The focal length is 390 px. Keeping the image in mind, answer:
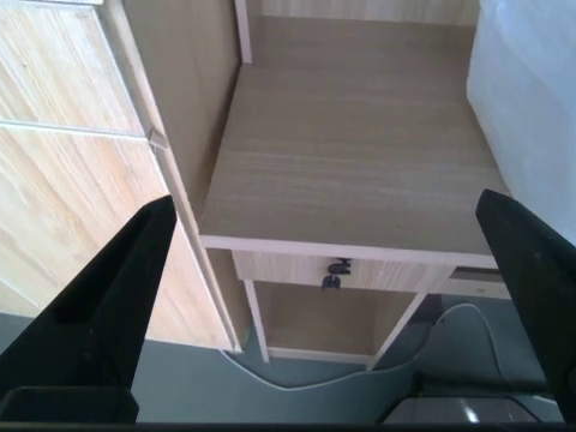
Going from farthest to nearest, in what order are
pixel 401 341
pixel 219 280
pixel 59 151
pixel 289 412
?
pixel 401 341 → pixel 289 412 → pixel 219 280 → pixel 59 151

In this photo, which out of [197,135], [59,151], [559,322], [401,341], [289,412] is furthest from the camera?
[401,341]

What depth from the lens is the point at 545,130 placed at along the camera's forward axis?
0.41 meters

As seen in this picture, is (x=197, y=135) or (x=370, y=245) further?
(x=197, y=135)

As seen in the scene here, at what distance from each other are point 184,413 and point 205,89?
2.777 feet

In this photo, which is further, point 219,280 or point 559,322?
point 219,280

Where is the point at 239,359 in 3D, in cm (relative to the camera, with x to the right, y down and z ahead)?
(-13.1, 39.3, 107.3)

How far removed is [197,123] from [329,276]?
25.7cm

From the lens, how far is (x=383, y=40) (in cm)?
68.9

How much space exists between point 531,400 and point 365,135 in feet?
3.00

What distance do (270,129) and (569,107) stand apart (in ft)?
1.13

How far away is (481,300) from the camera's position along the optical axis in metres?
1.16

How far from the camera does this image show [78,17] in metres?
0.29

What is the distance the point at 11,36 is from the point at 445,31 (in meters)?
0.66

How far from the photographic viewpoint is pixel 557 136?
393mm

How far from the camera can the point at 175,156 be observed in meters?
0.45

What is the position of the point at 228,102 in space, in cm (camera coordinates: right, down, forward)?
(-9.2, -17.5, 61.9)

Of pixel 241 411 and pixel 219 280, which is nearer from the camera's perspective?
pixel 219 280

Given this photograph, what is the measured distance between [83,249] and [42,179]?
17.6 cm

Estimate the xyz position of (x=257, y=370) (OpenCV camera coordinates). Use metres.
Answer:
(-0.081, 0.417, 1.059)

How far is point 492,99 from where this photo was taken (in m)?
0.49

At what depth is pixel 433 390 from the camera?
1030 mm

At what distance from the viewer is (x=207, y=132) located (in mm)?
543
